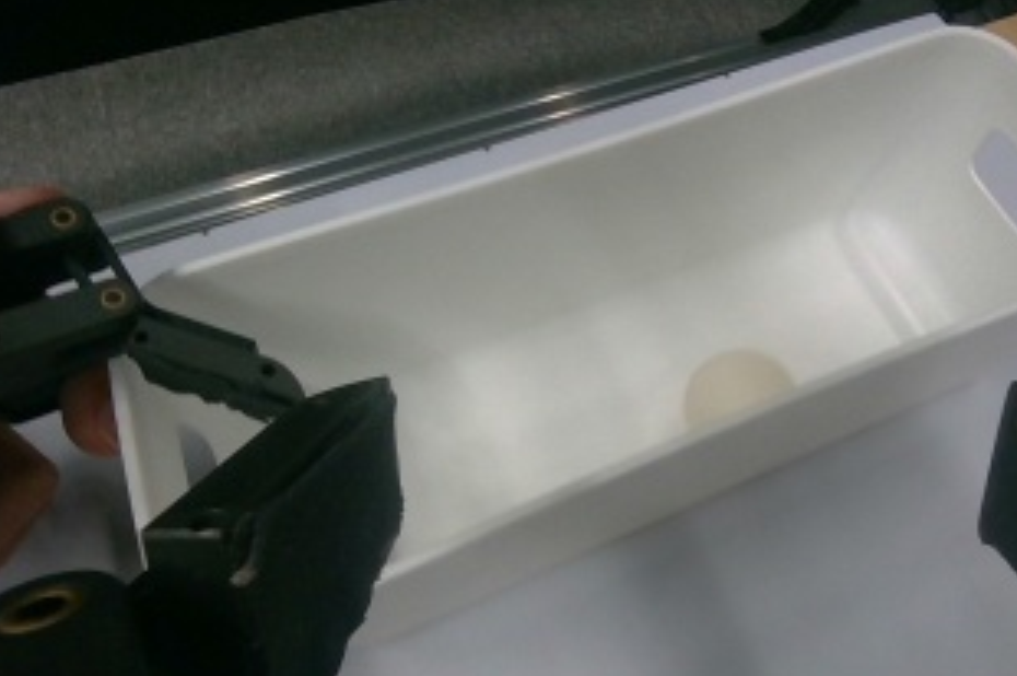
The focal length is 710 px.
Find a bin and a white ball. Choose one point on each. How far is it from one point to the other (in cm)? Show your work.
Bin: at (615, 296), depth: about 28.4 cm
White ball: at (736, 385), depth: about 26.9 cm
Difference across the image: about 5.8 cm
Depth difference = 28.4 - 26.9 = 1.5 cm
Total distance = sqrt(difference across the image^2 + depth difference^2) = sqrt(5.8^2 + 1.5^2) = 6.0 cm
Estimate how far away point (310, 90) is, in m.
1.244
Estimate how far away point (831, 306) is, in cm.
29.4
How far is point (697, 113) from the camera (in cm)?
21.2
